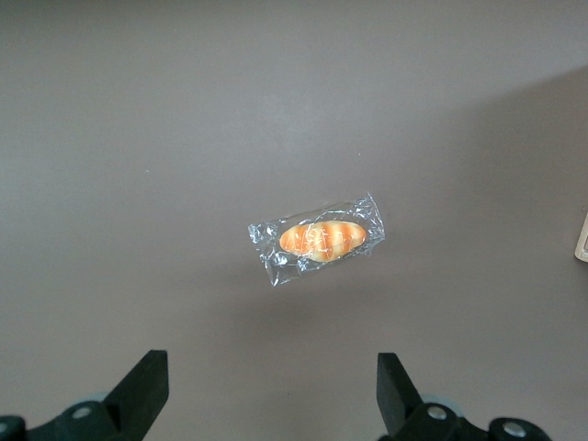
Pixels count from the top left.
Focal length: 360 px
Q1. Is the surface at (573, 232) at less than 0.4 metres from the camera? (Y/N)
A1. N

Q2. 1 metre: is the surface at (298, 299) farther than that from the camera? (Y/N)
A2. N

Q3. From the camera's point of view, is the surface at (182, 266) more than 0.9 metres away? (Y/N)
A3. N

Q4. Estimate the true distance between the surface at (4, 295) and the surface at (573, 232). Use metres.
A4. 0.928 metres

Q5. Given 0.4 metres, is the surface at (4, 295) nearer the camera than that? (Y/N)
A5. N

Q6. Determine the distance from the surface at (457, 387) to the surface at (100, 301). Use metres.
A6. 0.611 metres

